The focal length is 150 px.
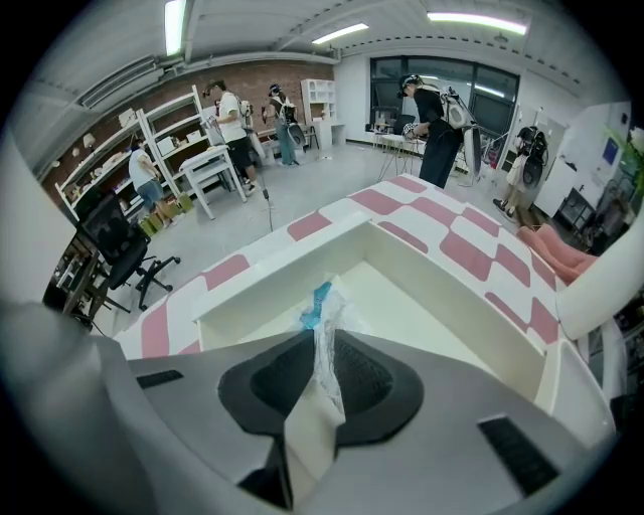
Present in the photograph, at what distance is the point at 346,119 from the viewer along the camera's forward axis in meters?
3.696

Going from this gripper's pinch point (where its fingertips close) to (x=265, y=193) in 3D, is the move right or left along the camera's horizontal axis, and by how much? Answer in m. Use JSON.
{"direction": "left", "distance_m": 0.730}

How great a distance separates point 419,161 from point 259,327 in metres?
4.269

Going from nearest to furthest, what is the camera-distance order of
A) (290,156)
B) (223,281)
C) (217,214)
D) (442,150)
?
(223,281) → (442,150) → (217,214) → (290,156)

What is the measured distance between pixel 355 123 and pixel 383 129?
104.7cm

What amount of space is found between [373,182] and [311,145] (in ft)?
9.979

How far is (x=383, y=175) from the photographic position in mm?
2286

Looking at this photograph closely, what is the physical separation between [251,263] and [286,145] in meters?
3.373

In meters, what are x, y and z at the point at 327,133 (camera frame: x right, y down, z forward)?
(0.083, -3.504, 3.597)

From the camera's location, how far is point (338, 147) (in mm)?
3867

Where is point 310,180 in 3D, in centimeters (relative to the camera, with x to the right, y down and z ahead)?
(-22.6, -122.8, 227.6)

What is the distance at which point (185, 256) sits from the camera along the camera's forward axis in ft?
4.570

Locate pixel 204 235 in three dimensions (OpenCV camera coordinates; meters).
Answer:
(-1.485, -0.264, 1.591)

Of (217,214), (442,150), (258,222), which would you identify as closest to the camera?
(442,150)

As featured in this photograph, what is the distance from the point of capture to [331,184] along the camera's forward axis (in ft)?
6.970

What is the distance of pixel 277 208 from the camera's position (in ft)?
5.831

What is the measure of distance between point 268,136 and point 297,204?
8.830ft

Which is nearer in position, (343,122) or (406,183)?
(406,183)

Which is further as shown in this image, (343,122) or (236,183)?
(343,122)

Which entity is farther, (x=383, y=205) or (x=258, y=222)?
(x=258, y=222)

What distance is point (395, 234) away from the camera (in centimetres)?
21.6

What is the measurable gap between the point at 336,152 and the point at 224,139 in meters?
2.807

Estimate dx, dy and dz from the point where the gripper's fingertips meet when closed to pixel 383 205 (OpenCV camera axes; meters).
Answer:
(0.119, -0.150, 0.162)

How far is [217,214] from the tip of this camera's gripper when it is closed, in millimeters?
2442

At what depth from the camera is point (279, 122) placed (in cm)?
223.4

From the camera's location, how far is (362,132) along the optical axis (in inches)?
147.31
